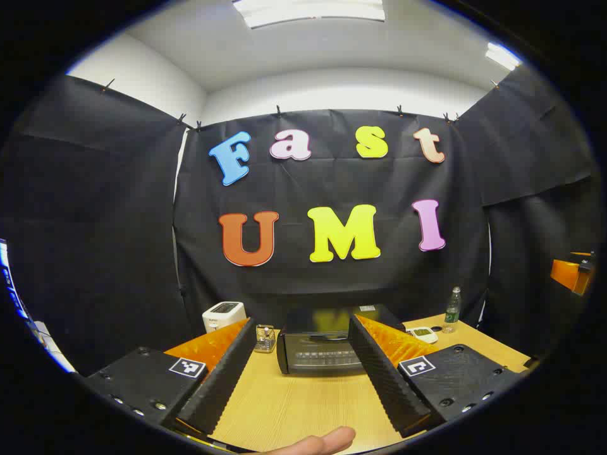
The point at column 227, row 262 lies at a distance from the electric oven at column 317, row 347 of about 65.9 cm.
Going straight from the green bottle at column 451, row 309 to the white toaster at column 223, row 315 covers 81.5 cm.
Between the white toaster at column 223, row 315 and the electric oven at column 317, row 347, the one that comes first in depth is the electric oven.
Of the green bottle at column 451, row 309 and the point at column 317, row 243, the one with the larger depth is the point at column 317, row 243.
